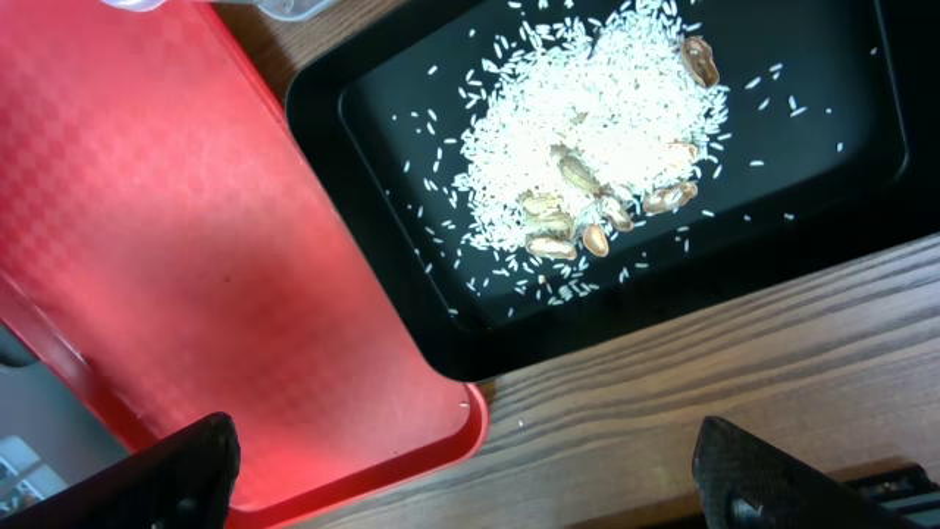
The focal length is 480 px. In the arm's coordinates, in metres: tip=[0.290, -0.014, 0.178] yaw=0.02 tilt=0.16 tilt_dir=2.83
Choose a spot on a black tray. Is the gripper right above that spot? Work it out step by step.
Black tray: pixel (857, 197)
Going straight down, the gripper lands at: (518, 205)
Gap right in the image ≈ 0.168 m
Gap up in the image ≈ 0.013 m
Image right, in the arm's axes = (cos(yaw), sin(yaw)) = (cos(0.02), sin(0.02)) = (1.000, 0.020)
Image up, in the arm's axes = (-sin(yaw), cos(yaw)) = (-0.020, 1.000)
Move = gap right * image right + gap up * image up = 0.168 * (1.000, 0.020) + 0.013 * (-0.020, 1.000) = (0.168, 0.016) m
Goal = tip + move = (0.290, -0.014) + (0.168, 0.016) = (0.458, 0.002) m
Length of the move = sqrt(0.168^2 + 0.016^2) = 0.169 m
Lined up (within 0.02 m)? 0.169 >= 0.02, so no
